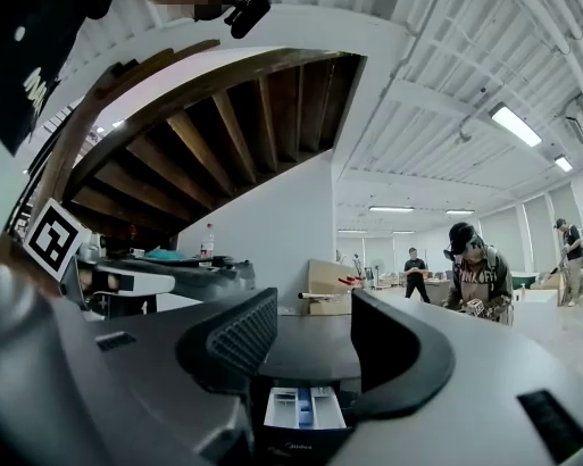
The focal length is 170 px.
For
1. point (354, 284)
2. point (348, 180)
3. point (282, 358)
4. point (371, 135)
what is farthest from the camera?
point (348, 180)

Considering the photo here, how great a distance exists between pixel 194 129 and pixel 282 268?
4.841 ft

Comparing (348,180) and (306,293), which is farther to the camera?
(348,180)

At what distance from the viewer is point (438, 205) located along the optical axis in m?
3.652

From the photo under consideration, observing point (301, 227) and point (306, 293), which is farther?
point (301, 227)

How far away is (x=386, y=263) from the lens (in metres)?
5.084

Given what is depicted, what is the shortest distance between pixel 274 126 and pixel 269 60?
65.7 cm

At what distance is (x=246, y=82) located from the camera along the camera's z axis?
774 mm

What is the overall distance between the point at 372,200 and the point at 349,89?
3209 mm

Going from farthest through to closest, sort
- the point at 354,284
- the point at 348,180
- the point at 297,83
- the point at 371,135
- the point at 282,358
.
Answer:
the point at 348,180
the point at 371,135
the point at 354,284
the point at 297,83
the point at 282,358

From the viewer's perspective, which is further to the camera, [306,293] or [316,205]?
[316,205]

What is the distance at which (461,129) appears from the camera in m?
1.010

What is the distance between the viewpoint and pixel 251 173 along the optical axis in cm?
165.5

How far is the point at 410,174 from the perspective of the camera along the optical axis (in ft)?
8.553

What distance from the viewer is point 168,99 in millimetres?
645

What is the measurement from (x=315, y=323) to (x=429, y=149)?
104.82 inches

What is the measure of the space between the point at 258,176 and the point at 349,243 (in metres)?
4.059

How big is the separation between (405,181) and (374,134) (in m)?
1.470

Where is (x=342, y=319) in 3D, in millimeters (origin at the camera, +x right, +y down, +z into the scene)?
(243, 440, 799)

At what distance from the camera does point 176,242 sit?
6.245 ft

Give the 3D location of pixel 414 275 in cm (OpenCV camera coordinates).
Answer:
(298.8, 115.6, 360.9)

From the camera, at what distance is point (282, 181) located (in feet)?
6.306

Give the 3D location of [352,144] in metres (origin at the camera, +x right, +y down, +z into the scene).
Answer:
(0.676, -0.978, 1.659)
